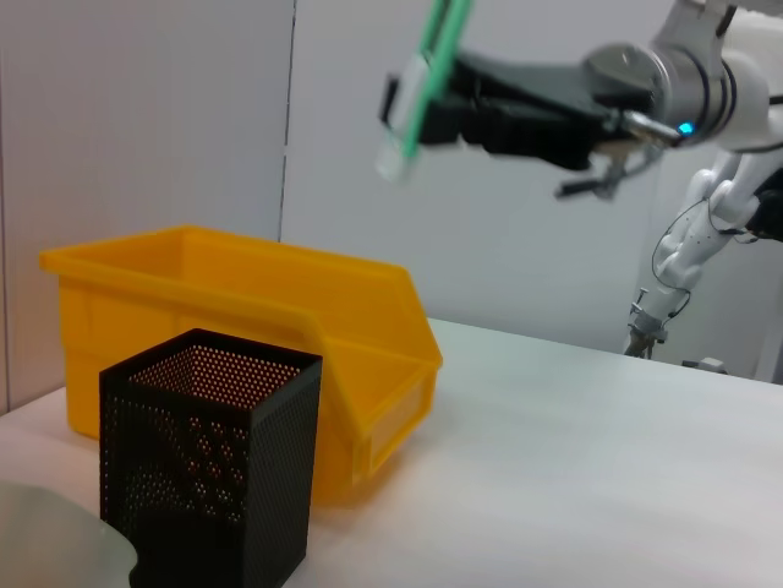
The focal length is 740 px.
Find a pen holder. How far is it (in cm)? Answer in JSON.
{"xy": [209, 455], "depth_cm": 30.3}
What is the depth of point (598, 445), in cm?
55.2
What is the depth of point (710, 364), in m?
2.12
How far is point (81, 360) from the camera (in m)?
0.46
